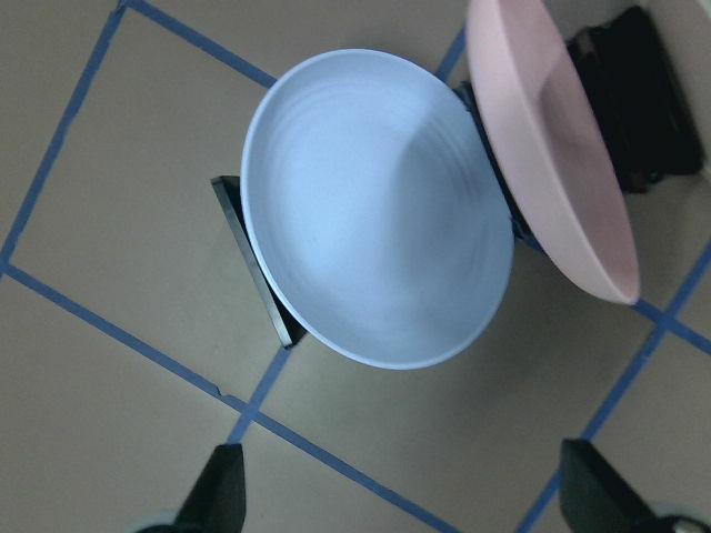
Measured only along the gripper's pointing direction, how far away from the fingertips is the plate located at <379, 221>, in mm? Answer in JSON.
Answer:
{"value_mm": 202}
